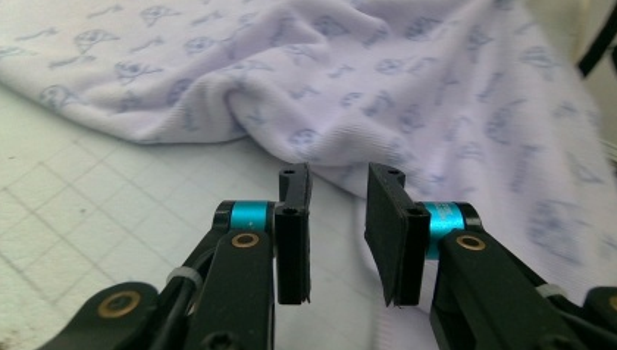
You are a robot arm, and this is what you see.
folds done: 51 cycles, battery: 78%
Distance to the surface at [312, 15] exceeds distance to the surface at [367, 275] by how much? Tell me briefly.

9.9 cm, approximately.

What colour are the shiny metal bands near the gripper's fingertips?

They're bright turquoise blue.

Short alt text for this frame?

Open gripper facing patterned fabric

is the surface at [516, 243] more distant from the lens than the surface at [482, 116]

No.

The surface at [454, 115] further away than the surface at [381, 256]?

Yes.

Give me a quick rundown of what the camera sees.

A black two-finger gripper is in the foreground with its jaws apart. Beyond it, a pale printed cloth lies rumpled over a white surface marked with faint grid lines. Part of something dark shows at the upper right edge.

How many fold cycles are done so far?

51 cycles are done.

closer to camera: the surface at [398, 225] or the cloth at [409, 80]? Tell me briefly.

That's the surface at [398, 225].

